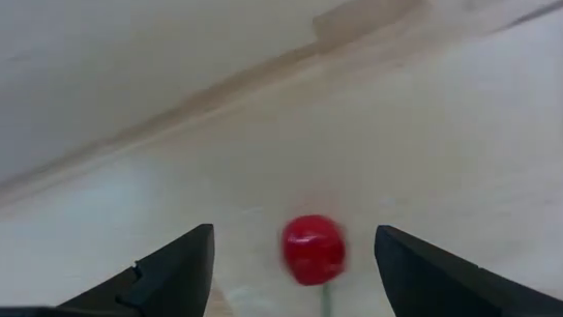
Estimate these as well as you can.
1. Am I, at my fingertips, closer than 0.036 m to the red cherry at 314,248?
Yes.
